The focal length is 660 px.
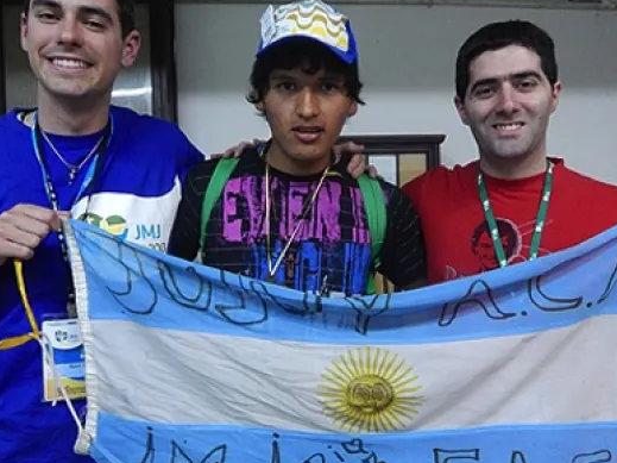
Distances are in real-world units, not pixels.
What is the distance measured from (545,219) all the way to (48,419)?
1.00 m

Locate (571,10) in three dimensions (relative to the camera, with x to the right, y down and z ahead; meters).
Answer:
(1.20, -1.01, 3.01)

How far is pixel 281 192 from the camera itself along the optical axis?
4.19 ft

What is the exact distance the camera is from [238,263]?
49.3 inches

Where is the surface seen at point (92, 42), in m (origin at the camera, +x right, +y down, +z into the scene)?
(-0.38, -0.34, 1.19)

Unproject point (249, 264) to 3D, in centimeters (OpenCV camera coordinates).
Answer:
(-11, 6, 125)

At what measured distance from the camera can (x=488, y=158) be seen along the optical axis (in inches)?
54.8

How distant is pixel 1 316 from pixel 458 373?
81 cm

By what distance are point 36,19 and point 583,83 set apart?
2.56 meters

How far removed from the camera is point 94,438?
44.4 inches

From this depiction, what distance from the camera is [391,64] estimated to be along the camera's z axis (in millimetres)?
2938

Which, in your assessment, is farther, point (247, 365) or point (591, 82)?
point (591, 82)

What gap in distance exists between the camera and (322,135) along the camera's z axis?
123cm

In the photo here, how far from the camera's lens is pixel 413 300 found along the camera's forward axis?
3.73 feet

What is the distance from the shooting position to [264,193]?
1.28m

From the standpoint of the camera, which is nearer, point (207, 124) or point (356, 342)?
point (356, 342)

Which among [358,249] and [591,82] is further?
[591,82]

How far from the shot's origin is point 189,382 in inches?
46.4

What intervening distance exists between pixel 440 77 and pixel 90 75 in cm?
205

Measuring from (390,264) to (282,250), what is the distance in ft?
0.77

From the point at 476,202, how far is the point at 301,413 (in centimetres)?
56
